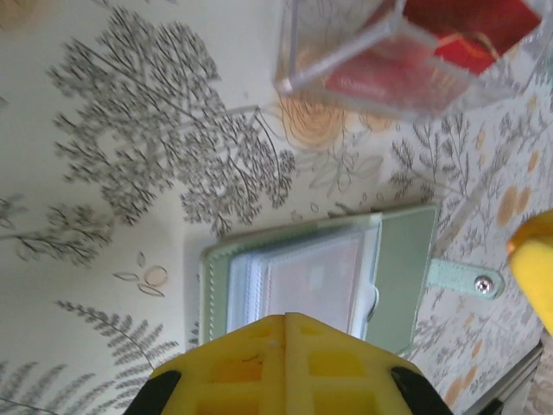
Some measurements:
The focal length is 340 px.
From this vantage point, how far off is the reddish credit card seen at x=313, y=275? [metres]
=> roughly 0.142 metres
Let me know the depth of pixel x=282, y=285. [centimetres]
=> roughly 13.1 centimetres
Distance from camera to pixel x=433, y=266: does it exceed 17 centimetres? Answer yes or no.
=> yes
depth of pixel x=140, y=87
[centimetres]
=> roughly 9.5 centimetres
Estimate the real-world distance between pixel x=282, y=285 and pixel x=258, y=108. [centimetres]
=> roughly 6.7 centimetres
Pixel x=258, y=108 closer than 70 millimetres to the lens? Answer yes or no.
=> no
